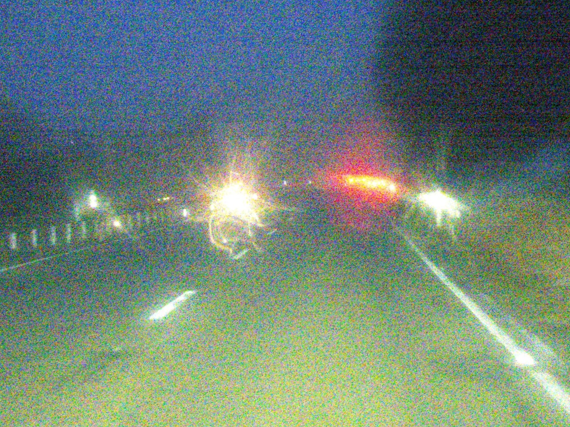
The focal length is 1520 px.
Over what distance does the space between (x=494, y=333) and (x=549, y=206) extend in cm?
1537

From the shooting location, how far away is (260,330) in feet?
49.4

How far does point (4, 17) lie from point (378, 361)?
28376 mm

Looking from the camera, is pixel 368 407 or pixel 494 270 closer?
pixel 368 407

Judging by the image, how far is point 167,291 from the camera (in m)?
19.1

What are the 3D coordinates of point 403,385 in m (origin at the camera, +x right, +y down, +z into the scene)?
(0.88, 1.27, 11.30)

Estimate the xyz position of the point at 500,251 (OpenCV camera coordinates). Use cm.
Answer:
(389, 67, 2733)

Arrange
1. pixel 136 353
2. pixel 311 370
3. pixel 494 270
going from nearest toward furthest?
pixel 311 370, pixel 136 353, pixel 494 270

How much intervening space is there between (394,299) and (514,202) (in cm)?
1755

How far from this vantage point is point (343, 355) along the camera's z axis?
42.8 feet

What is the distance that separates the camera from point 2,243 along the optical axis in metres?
28.2

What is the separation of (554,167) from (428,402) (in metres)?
27.0

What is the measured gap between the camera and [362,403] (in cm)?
1033

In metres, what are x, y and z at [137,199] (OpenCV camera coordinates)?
(-3.92, -0.38, 40.43)

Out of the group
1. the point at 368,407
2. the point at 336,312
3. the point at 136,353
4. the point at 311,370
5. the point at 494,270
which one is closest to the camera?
the point at 368,407

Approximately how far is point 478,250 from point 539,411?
720 inches

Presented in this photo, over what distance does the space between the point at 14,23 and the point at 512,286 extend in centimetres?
2325

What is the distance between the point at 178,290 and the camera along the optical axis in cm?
2009

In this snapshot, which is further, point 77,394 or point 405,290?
point 405,290

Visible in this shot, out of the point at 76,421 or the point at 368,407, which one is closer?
the point at 76,421

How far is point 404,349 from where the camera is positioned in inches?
538

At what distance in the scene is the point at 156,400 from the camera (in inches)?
415

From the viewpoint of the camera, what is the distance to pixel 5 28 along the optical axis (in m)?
39.3
